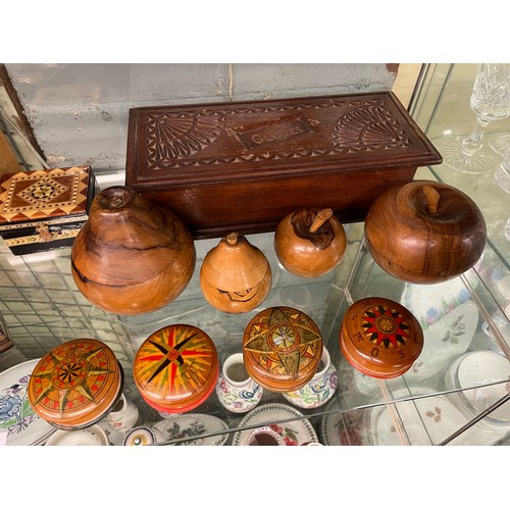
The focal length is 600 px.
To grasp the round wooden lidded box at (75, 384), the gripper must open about 82 mm.
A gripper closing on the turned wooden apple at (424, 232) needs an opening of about 107 mm.
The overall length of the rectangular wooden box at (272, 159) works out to 301 mm.
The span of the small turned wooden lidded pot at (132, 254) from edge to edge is 109 mm.
